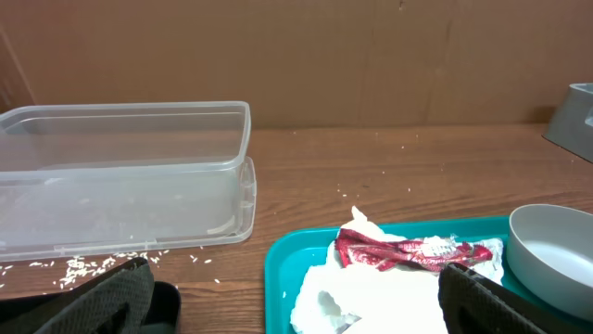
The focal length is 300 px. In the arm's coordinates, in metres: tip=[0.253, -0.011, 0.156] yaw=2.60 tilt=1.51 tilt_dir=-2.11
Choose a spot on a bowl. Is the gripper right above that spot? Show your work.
Bowl: pixel (550, 244)
Where the gripper would land: below the image
Offset right in the image: about 0.281 m
Offset up in the image: about 0.177 m
Image right, in the arm's axes = (cos(yaw), sin(yaw)) = (cos(2.60), sin(2.60)) = (-0.857, 0.516)
Image up, in the arm's axes = (-sin(yaw), cos(yaw)) = (-0.516, -0.857)
Move = offset right * image right + offset up * image up = 0.281 * (-0.857, 0.516) + 0.177 * (-0.516, -0.857) = (-0.332, -0.007) m
Target = tip + move = (0.253, -0.011) + (-0.332, -0.007) = (-0.079, -0.018) m
Length of the move = sqrt((-0.332)^2 + (-0.007)^2) = 0.332 m
Lined up (within 0.02 m)? 0.332 >= 0.02, so no
